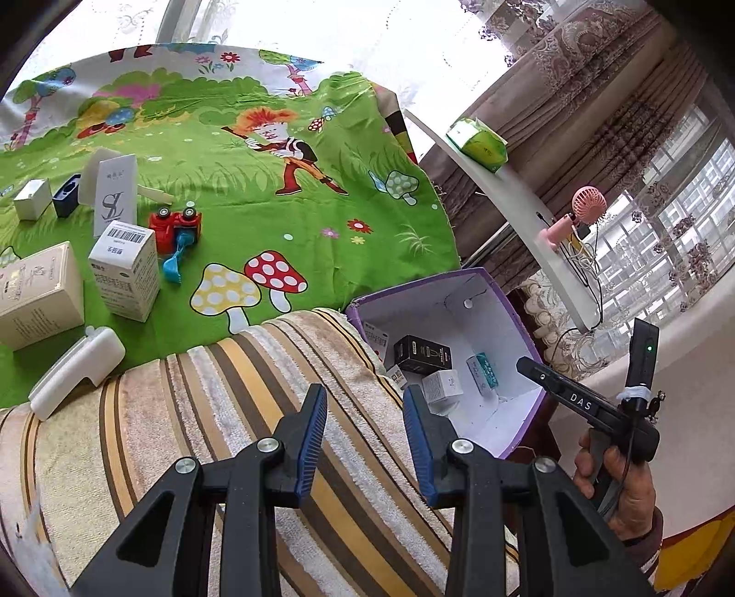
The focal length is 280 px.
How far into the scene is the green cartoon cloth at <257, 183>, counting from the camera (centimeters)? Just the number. 32.0
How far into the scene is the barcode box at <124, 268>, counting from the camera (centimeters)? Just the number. 12.8
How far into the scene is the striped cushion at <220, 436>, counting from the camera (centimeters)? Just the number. 11.0
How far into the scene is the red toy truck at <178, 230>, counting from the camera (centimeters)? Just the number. 20.9
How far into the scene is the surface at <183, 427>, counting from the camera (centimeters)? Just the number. 10.6
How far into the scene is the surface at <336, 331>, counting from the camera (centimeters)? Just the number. 21.0
